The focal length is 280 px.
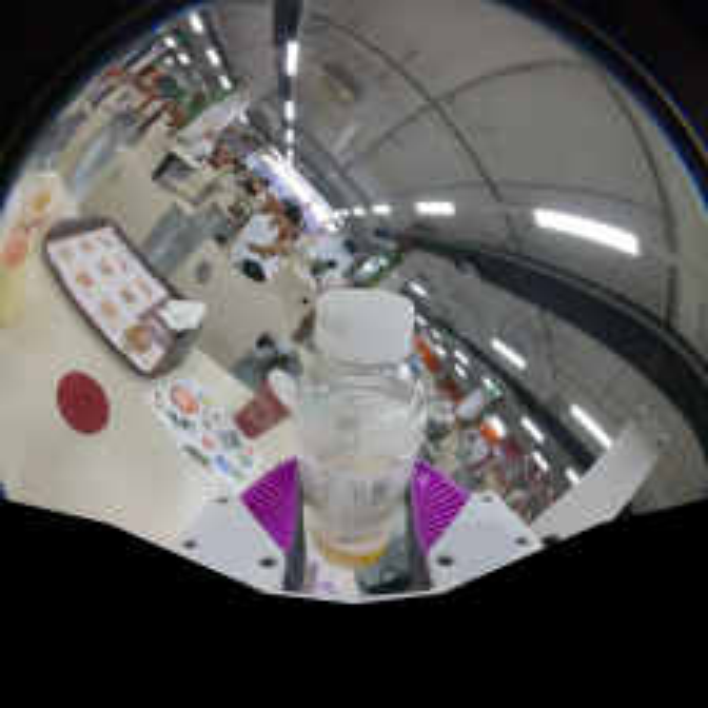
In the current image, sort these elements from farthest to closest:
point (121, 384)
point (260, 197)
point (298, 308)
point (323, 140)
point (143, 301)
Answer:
point (323, 140) → point (260, 197) → point (298, 308) → point (143, 301) → point (121, 384)

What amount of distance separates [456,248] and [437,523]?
549.1 cm

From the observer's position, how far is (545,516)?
1794mm

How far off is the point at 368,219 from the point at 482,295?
4.120 metres

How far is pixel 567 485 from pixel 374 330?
7988 mm

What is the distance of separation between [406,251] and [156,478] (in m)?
7.826

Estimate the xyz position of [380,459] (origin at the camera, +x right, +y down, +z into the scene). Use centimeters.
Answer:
(1.0, 3.9, 9.5)

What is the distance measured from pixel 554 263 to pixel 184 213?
475.5cm

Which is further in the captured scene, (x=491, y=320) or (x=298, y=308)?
(x=491, y=320)

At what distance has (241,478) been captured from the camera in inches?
15.49

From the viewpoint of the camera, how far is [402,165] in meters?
4.429

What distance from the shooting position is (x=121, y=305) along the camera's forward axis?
0.361 meters

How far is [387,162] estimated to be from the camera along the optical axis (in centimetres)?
469.4

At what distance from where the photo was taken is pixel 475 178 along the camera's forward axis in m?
3.208

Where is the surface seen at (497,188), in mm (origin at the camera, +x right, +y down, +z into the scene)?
(2025, -2329, 2977)

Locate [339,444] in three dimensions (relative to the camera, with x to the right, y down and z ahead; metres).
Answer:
(-0.005, 0.032, 0.092)

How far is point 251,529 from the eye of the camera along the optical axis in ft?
0.250

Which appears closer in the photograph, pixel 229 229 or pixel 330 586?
pixel 330 586

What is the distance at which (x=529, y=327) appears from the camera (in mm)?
4859

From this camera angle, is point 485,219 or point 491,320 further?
point 491,320

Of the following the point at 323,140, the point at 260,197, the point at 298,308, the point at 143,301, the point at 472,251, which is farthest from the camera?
the point at 323,140

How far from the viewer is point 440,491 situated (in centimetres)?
10.5

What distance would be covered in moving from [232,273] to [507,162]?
3.535 meters
